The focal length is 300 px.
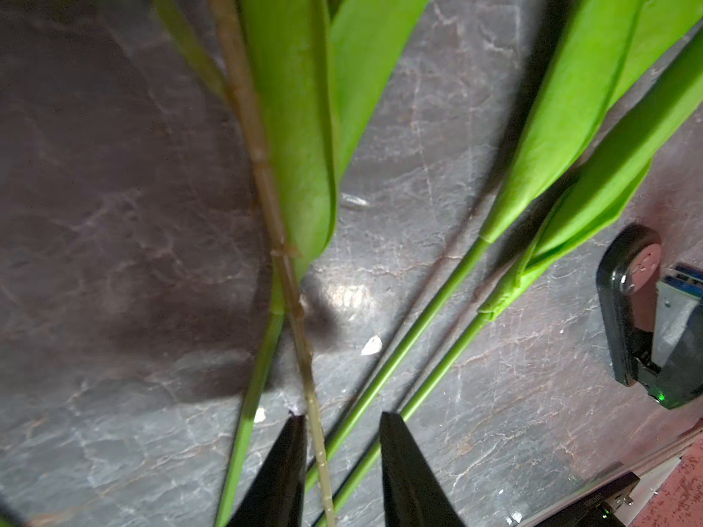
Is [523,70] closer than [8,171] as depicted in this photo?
No

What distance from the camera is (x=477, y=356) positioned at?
148 mm

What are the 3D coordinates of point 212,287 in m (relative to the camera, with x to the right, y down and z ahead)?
(-0.038, 0.006, 0.081)

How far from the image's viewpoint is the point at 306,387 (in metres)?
0.102

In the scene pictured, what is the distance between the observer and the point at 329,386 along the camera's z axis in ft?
0.374

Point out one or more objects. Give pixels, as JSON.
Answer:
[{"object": "brownish stem", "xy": [266, 182]}]

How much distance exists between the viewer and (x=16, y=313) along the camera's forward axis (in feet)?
0.213

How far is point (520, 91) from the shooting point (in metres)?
0.096

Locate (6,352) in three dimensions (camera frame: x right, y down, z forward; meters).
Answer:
(-0.081, 0.020, 0.067)

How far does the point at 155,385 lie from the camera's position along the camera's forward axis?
85 millimetres

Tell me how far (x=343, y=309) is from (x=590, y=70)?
9.6 cm

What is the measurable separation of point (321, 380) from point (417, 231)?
6.3 centimetres

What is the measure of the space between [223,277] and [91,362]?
0.128 ft

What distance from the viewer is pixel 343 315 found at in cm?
10.4

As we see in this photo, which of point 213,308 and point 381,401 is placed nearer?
point 213,308

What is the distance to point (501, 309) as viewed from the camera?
0.121 metres

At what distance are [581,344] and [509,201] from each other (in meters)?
0.148

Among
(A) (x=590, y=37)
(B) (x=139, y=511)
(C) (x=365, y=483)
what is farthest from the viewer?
(C) (x=365, y=483)
